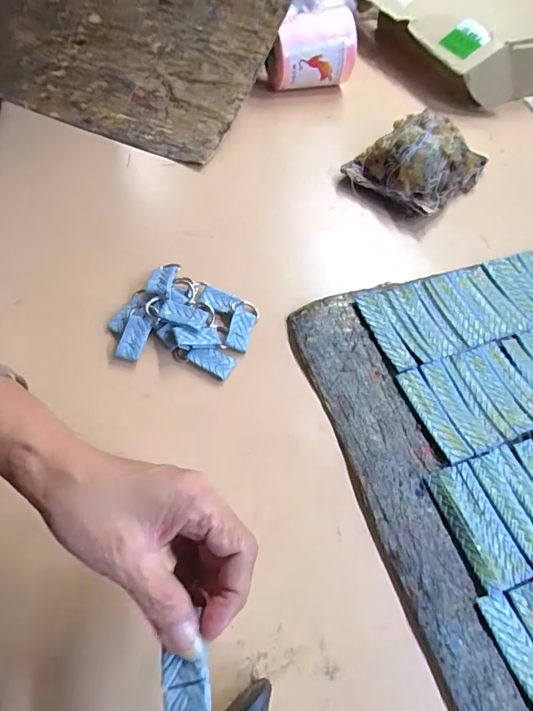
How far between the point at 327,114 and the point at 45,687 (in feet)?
2.049

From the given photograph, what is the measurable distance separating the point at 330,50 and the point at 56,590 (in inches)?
25.02

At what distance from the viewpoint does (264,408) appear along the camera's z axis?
13.11 inches

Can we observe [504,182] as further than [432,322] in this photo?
Yes

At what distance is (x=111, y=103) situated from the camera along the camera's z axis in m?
0.513

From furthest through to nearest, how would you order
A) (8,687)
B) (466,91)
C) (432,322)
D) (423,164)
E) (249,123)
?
1. (466,91)
2. (249,123)
3. (423,164)
4. (432,322)
5. (8,687)

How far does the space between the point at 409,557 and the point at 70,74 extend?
64.6 centimetres

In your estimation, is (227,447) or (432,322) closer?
(227,447)

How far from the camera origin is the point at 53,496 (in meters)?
0.191

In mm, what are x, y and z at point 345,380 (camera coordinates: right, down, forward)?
(63, 19, 347)

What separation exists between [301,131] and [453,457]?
16.43 inches

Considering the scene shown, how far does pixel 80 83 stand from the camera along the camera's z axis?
536 millimetres

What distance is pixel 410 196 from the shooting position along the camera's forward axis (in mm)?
447

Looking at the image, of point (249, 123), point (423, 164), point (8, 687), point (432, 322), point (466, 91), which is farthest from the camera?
point (466, 91)

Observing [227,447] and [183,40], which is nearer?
[227,447]

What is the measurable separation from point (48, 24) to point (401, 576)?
0.716m

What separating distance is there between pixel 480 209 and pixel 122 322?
16.02 inches

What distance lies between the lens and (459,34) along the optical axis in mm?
551

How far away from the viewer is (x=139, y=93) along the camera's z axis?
20.69 inches

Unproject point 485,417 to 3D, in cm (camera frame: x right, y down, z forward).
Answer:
(16.6, 4.7, 33.1)

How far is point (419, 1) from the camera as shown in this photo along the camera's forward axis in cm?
61.0

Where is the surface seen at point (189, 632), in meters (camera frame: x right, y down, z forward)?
(-0.033, 0.118, 0.187)

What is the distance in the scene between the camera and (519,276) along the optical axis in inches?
16.18
